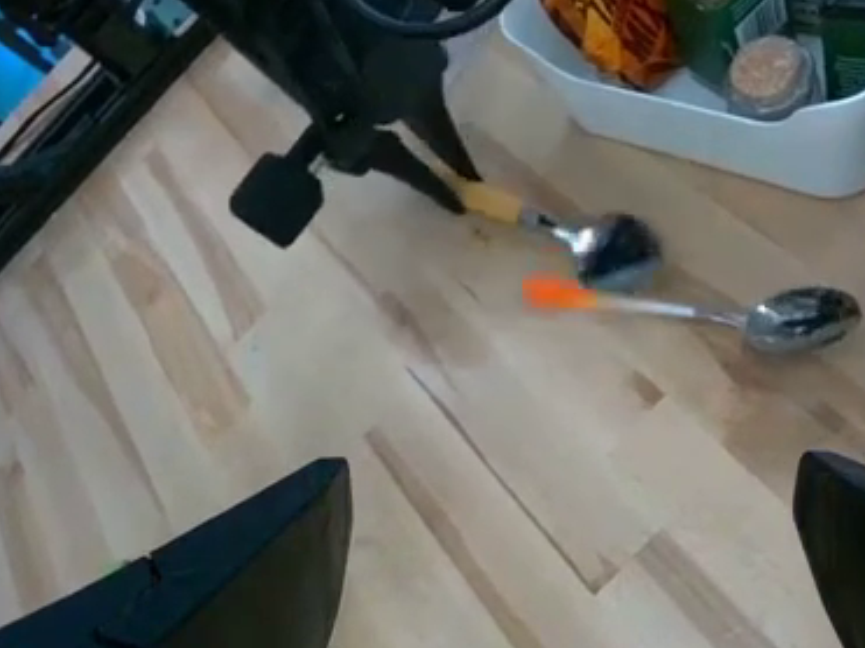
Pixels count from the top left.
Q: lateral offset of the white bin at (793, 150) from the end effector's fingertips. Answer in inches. Right by 4.2 in
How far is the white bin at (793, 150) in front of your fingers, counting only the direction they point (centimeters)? 24.5 cm
